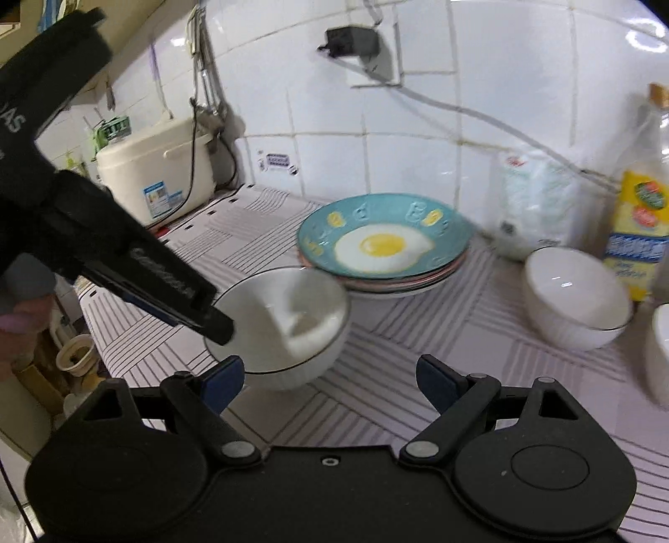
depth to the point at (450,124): 33.2 cm.
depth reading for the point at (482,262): 34.6 cm.
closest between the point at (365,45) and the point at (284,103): The point at (365,45).
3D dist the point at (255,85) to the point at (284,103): 8.4 cm.
